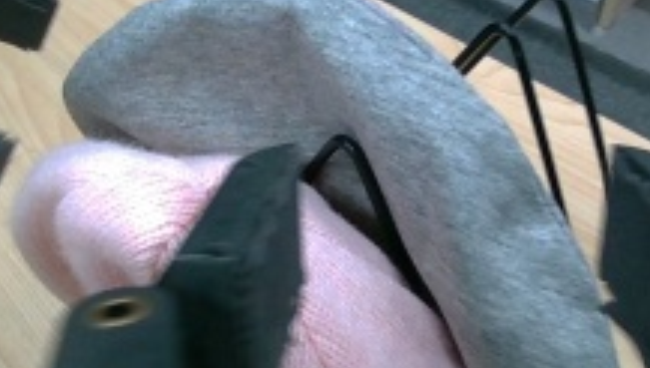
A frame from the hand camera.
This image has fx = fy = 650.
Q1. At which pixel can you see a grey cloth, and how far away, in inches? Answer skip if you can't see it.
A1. x=360, y=85, 4.6 in

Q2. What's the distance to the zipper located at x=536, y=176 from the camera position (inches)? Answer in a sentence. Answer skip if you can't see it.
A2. skip

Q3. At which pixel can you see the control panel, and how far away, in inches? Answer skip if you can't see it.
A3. skip

